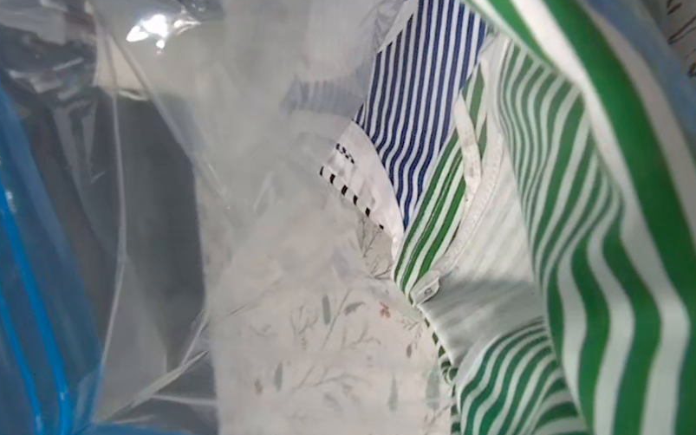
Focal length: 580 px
Input: Camera distance of pixel (679, 46)?
Output: Roughly 211 millimetres.
Input: What's the 3D distance pixel (349, 164) to pixel (679, 46)?
Output: Roughly 226 millimetres.
Input: Give me the range from the camera to pixel (349, 164).
Output: Roughly 396 millimetres.
